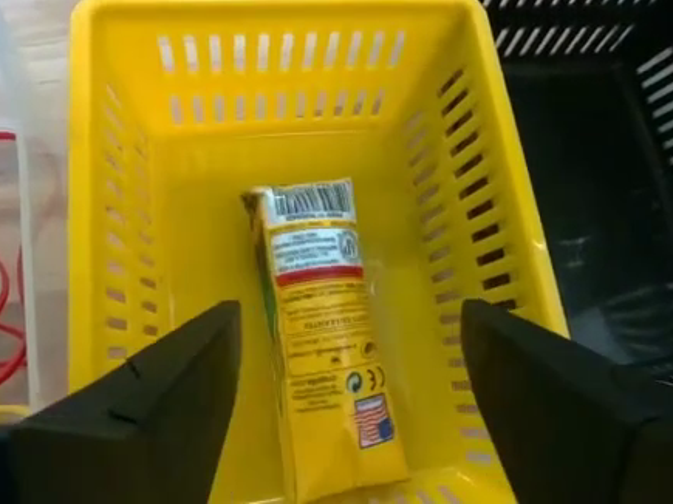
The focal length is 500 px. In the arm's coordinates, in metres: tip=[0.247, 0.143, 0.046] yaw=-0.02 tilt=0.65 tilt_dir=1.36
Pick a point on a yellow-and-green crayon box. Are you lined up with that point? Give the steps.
Yellow-and-green crayon box: at (317, 334)
Spot straight below the gripper: (324, 333)
Offset right in the image ≈ -0.002 m
Offset up in the image ≈ 0.000 m
Image right, in the arm's axes = (cos(yaw), sin(yaw)) = (cos(-0.02), sin(-0.02)) = (1.000, -0.020)
Image up, in the arm's axes = (-sin(yaw), cos(yaw)) = (0.020, 1.000)
Move = offset right * image right + offset up * image up = -0.002 * (1.000, -0.020) + 0.000 * (0.020, 1.000) = (-0.002, 0.000) m
Goal = tip + move = (0.247, 0.143) + (-0.002, 0.000) = (0.245, 0.143) m
Length of the move = sqrt((-0.002)^2 + 0.000^2) = 0.002 m
Lined up (within 0.02 m)? 0.002 < 0.02, so yes
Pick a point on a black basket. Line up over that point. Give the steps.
Black basket: at (647, 149)
Spot straight below the gripper: (324, 333)
Offset right in the image ≈ 0.137 m
Offset up in the image ≈ 0.076 m
Image right, in the arm's axes = (cos(yaw), sin(yaw)) = (cos(-0.02), sin(-0.02)) = (1.000, -0.020)
Image up, in the arm's axes = (-sin(yaw), cos(yaw)) = (0.020, 1.000)
Move = offset right * image right + offset up * image up = 0.137 * (1.000, -0.020) + 0.076 * (0.020, 1.000) = (0.139, 0.073) m
Goal = tip + move = (0.247, 0.143) + (0.139, 0.073) = (0.386, 0.216) m
Length of the move = sqrt(0.139^2 + 0.073^2) = 0.157 m
Lined up already (within 0.02 m)? 0.157 >= 0.02, so no
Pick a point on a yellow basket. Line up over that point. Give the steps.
Yellow basket: at (274, 10)
Spot straight below the gripper: (324, 333)
Offset right in the image ≈ -0.019 m
Offset up in the image ≈ 0.082 m
Image right, in the arm's axes = (cos(yaw), sin(yaw)) = (cos(-0.02), sin(-0.02)) = (1.000, -0.020)
Image up, in the arm's axes = (-sin(yaw), cos(yaw)) = (0.020, 1.000)
Move = offset right * image right + offset up * image up = -0.019 * (1.000, -0.020) + 0.082 * (0.020, 1.000) = (-0.017, 0.082) m
Goal = tip + move = (0.247, 0.143) + (-0.017, 0.082) = (0.230, 0.225) m
Length of the move = sqrt((-0.017)^2 + 0.082^2) = 0.084 m
Lined up already (within 0.02 m)? 0.084 >= 0.02, so no
